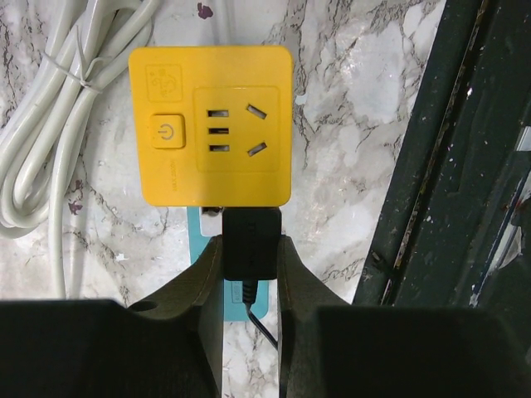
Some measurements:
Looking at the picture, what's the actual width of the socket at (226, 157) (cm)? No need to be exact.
6 cm
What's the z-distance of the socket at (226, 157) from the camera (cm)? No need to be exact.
12 cm
